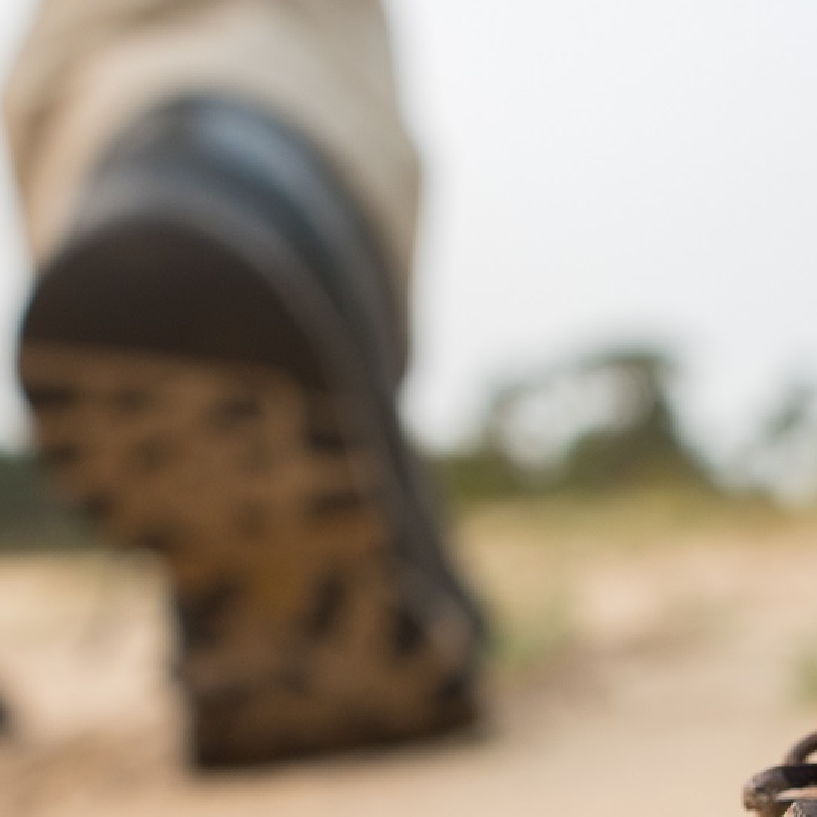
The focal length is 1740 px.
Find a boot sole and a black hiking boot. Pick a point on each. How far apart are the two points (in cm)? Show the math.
Boot sole: at (256, 551), depth ~ 53.2 cm
Black hiking boot: at (251, 436), depth ~ 50.4 cm
Gap across the image ~ 3.2 cm
Depth gap = 53.2 - 50.4 = 2.8 cm
Total distance = sqrt(gap across the image**2 + depth gap**2) = sqrt(3.2**2 + 2.8**2) = 4.3 cm
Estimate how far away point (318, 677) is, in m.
0.562
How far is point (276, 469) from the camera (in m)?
0.510
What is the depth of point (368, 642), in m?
0.557
